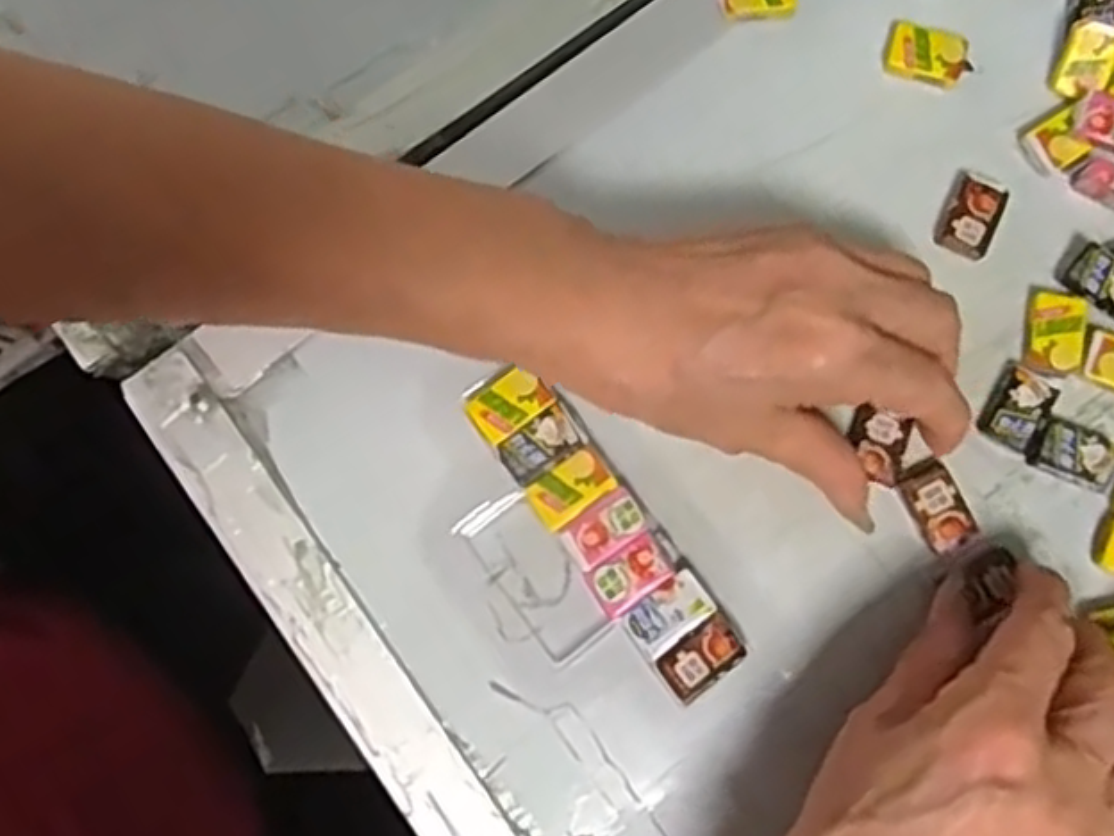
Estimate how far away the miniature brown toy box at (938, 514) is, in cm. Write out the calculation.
Edges: (917, 467), (960, 551)
Actual size ≈ 3.0 cm
Size in the image = √((960 − 917)² + (551 − 467)²) = 94 px
Focal length ≈ 1090 px
Depth = focal length × actual size ÷ size in the image = 1090 × 3.0 ÷ 94 = 34.8 cm
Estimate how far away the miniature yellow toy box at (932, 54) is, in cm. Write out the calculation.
Edges: (883, 48), (972, 68)
Actual size ≈ 3.2 cm
Size in the image = √((972 − 883)² + (68 − 48)²) = 91 px
Depth = focal length × actual size ÷ size in the image = 1090 × 3.2 ÷ 91 = 38.3 cm
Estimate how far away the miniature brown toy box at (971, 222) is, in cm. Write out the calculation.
Edges: (986, 180), (954, 254)
Actual size ≈ 2.7 cm
Size in the image = √((986 − 954)² + (254 − 180)²) = 81 px
Depth = focal length × actual size ÷ size in the image = 1090 × 2.7 ÷ 81 = 36.3 cm
